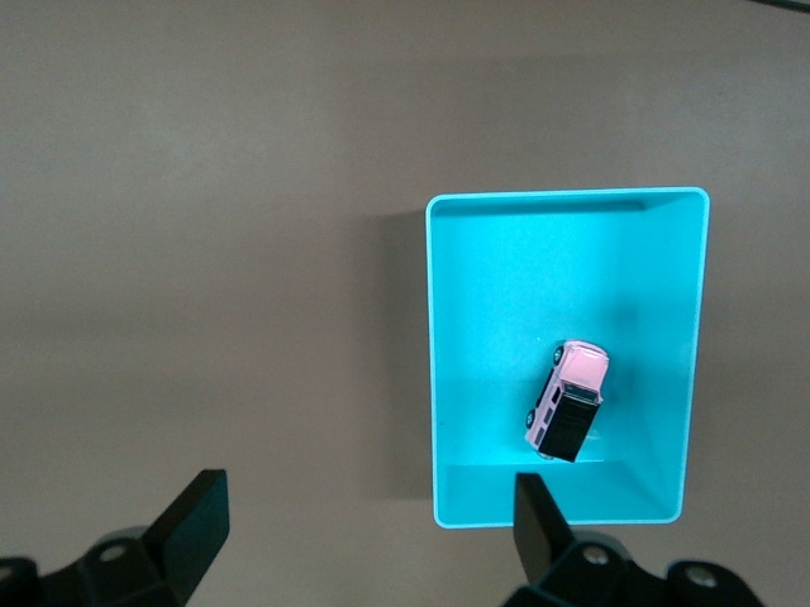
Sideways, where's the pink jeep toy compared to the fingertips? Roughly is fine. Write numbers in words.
Right: one hundred seventy-three millimetres.
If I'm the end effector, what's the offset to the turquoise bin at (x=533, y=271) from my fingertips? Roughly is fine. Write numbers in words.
Right: one hundred fifty millimetres; up: fifty-four millimetres; forward: three hundred seventy-three millimetres.
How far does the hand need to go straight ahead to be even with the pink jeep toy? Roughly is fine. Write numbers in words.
Three hundred thirty-one millimetres.
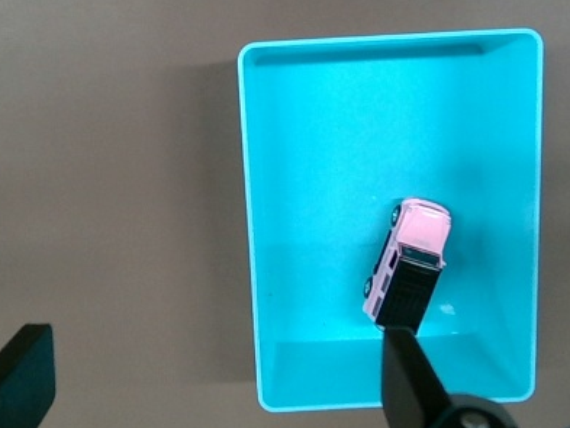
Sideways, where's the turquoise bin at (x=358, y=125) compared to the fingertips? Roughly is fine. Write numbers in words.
Right: one hundred twelve millimetres.
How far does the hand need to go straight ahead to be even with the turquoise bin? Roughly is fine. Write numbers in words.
Three hundred ninety-four millimetres.
